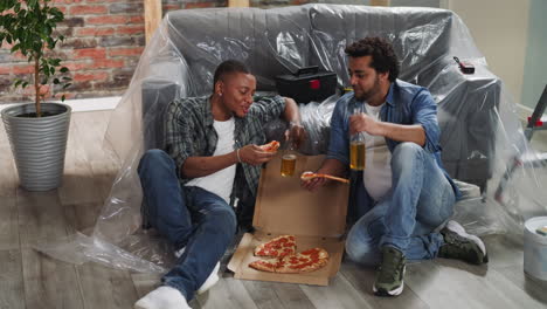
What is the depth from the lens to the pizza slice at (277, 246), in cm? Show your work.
Edge pixels: (253, 255), (295, 240)
True span parallel to the image plane ≈ 17.0 cm
Span in the image = √((295 - 253)² + (255 - 240)²) = 45 px
Focal length ≈ 770 px
Distance from the camera = focal length × true span / span in the image = 770 × 17.0 / 45 = 290.9 cm
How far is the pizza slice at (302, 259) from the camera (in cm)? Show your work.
Edge pixels: (275, 270), (328, 254)
True span parallel to the image plane ≈ 20.2 cm
Span in the image = √((328 - 275)² + (270 - 254)²) = 55 px
Distance from the camera = focal length × true span / span in the image = 770 × 20.2 / 55 = 282.8 cm
